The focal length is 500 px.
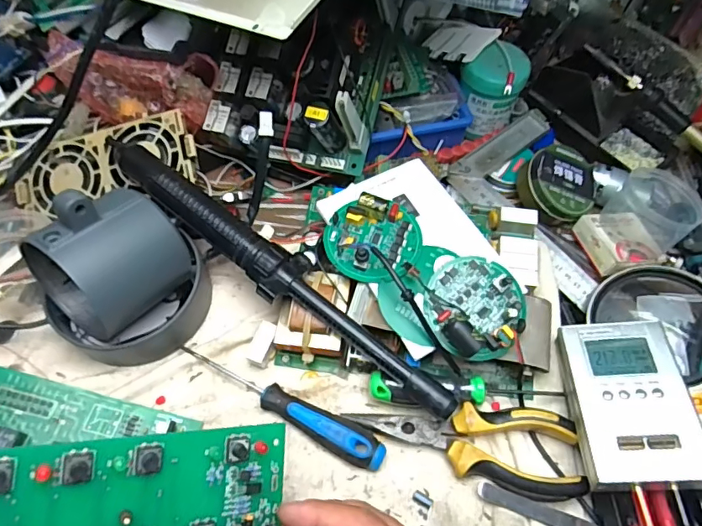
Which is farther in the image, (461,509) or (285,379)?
(285,379)

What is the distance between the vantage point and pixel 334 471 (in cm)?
33.7

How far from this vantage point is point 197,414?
1.151ft

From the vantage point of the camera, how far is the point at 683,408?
0.297 meters

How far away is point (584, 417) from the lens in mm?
309

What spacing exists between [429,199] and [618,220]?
0.176 metres

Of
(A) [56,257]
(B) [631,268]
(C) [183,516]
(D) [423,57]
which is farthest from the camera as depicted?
(D) [423,57]

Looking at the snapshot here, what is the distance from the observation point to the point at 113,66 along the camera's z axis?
0.385 metres

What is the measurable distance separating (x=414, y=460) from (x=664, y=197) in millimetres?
348

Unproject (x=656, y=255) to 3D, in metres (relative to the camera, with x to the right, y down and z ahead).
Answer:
(0.256, -0.007, 0.407)

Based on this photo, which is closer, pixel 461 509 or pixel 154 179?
pixel 461 509

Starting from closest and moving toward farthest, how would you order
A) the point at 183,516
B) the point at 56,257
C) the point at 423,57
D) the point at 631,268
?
the point at 183,516 < the point at 56,257 < the point at 631,268 < the point at 423,57

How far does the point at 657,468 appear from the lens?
0.282 m

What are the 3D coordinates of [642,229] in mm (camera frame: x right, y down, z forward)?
(255, -29, 423)

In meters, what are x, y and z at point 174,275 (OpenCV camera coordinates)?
(-0.123, 0.008, 0.352)

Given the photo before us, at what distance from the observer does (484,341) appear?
0.329 m

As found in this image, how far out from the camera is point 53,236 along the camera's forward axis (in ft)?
0.999

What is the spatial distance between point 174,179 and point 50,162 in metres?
0.118

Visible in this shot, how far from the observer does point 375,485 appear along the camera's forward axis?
0.328 meters

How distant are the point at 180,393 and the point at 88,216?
0.455ft

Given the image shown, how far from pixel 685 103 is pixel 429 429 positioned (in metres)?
0.384

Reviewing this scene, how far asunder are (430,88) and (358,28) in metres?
0.093

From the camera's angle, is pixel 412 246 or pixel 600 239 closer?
pixel 412 246
